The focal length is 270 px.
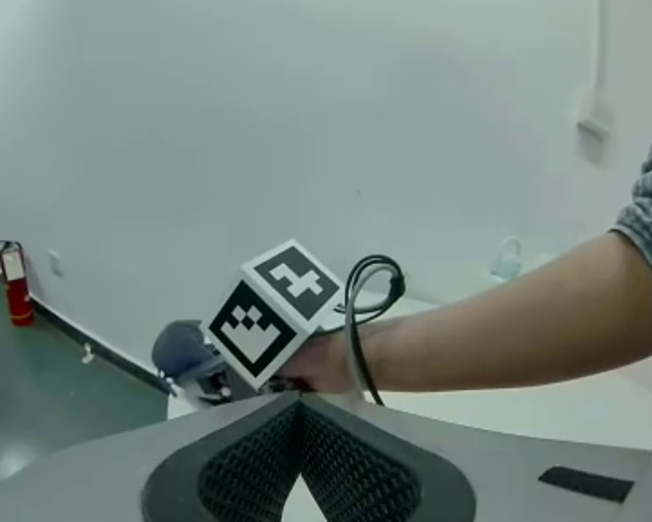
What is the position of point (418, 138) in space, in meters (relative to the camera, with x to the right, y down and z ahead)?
(0.212, -0.276, 0.581)

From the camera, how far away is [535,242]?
23.49 inches

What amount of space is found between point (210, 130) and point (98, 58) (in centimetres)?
57.7

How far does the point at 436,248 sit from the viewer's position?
2.102 feet

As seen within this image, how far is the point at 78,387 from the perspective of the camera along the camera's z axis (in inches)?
32.94

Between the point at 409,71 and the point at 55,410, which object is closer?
the point at 409,71

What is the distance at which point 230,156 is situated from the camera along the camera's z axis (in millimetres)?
654

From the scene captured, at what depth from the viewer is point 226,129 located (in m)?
0.64

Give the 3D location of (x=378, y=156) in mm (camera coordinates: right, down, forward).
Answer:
(123, -239, 605)

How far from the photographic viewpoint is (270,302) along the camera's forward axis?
16.8 centimetres

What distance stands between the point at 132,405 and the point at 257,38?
1368 millimetres

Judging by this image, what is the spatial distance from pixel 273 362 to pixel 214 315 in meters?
0.05

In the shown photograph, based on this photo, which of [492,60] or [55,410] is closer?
[492,60]

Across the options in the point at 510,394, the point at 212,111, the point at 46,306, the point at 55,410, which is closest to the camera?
the point at 510,394

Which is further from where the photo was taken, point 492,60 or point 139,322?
point 139,322

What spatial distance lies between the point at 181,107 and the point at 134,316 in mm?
766

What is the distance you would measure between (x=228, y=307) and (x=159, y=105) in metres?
0.79

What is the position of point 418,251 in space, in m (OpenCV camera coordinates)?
(0.222, -0.022, 0.649)

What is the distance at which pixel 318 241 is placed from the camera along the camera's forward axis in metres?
0.68

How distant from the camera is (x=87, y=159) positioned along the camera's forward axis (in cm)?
72.4

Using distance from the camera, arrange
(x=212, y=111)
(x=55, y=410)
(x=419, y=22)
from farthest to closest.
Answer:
(x=55, y=410) → (x=212, y=111) → (x=419, y=22)

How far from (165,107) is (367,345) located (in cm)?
82.9

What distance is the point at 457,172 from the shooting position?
58.8cm
